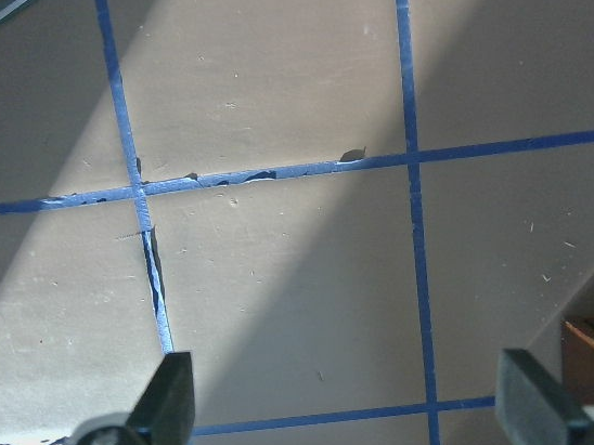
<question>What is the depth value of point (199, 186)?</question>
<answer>about 43.9 cm</answer>
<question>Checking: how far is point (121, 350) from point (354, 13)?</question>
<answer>about 35.9 cm</answer>
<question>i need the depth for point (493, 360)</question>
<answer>about 44.9 cm</answer>
